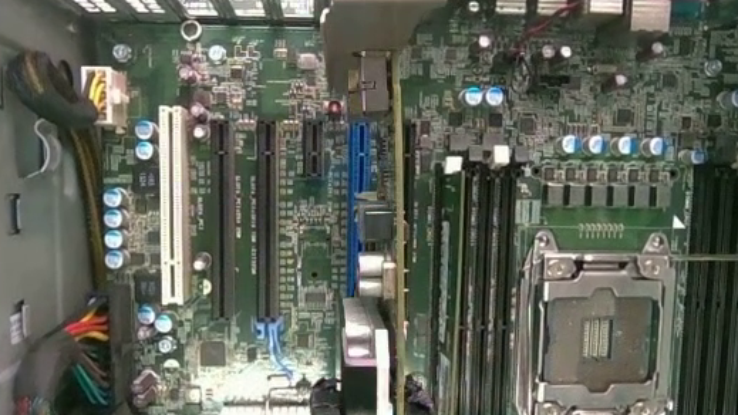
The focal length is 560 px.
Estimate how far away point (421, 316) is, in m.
0.263
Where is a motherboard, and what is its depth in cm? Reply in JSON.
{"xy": [590, 171], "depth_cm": 26.0}
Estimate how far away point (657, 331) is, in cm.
26.8
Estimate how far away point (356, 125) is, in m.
0.247
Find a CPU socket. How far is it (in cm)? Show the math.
Location: (596, 311)
Edge pixels: (516, 335), (670, 339)
Apparent span = sqrt((670 - 516)^2 + (339 - 335)^2) = 154 px
Physical span: about 7.6 cm
Depth = focal length * physical span / apparent span = 560 * 7.6 / 154 = 27.6 cm
